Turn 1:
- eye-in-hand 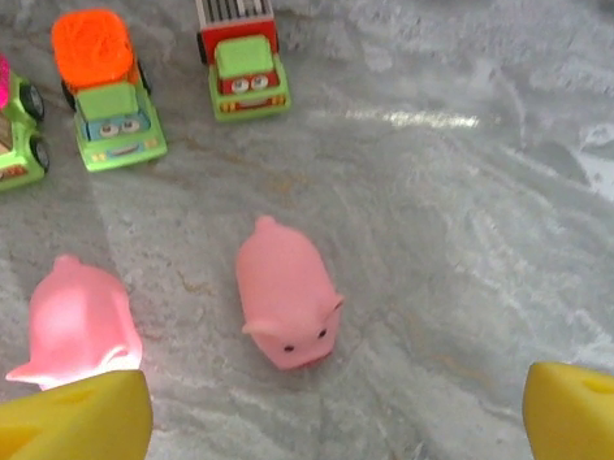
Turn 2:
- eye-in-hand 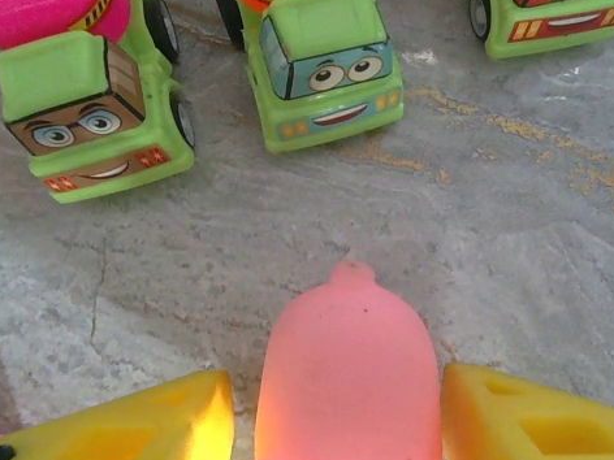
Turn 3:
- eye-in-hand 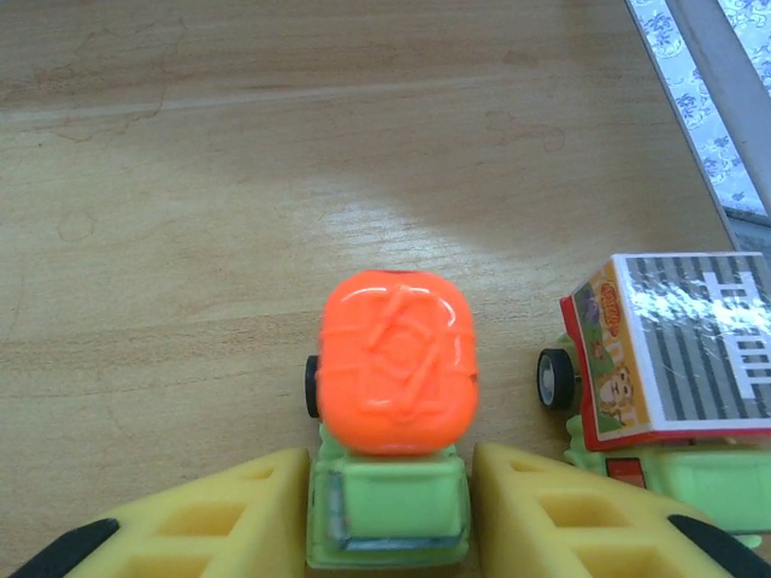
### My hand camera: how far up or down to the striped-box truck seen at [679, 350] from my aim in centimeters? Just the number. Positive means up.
3.3

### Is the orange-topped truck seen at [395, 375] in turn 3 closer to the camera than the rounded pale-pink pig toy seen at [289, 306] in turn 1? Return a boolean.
true

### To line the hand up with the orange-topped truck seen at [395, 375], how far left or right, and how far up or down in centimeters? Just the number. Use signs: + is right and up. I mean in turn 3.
0.0, 3.1

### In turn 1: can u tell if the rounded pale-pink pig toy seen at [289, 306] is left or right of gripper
left

